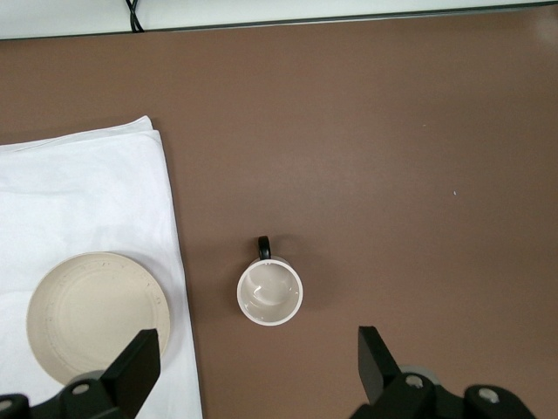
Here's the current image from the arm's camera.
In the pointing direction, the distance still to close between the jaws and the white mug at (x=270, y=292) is 0.39 metres.
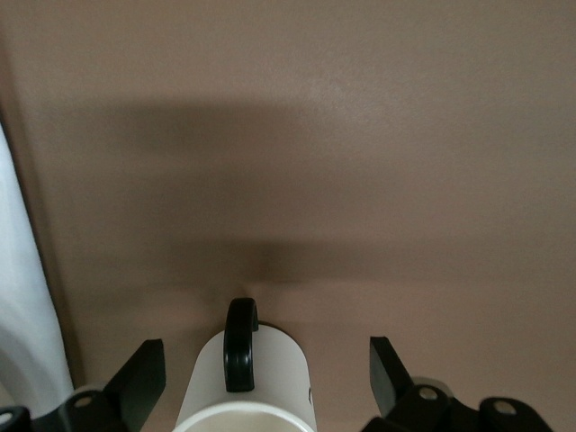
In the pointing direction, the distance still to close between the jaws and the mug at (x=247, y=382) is 0.03 metres.
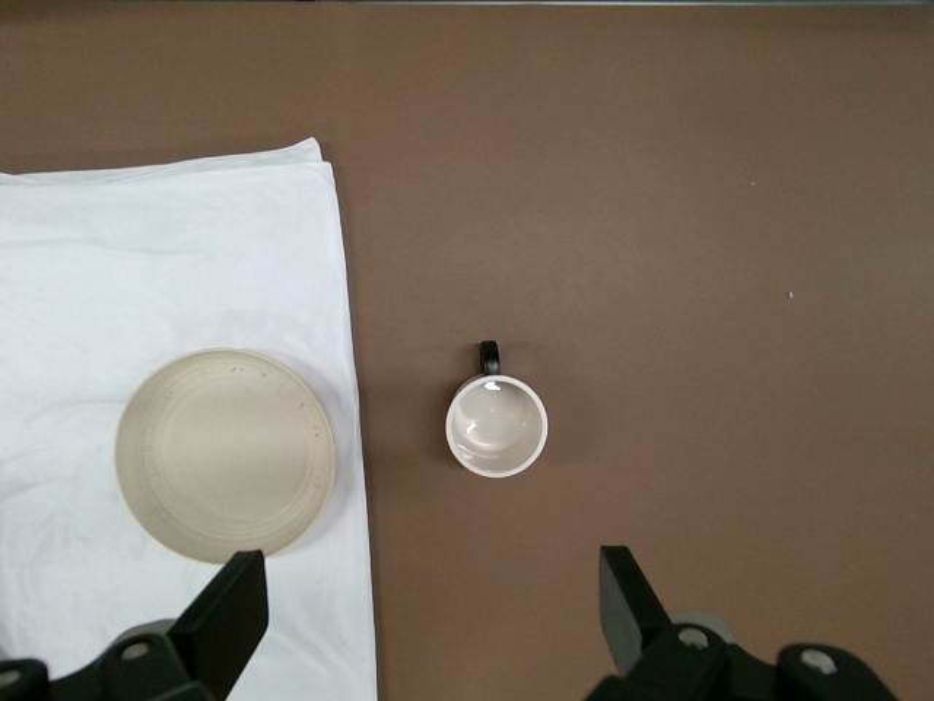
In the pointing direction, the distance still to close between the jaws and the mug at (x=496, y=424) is 0.44 metres.
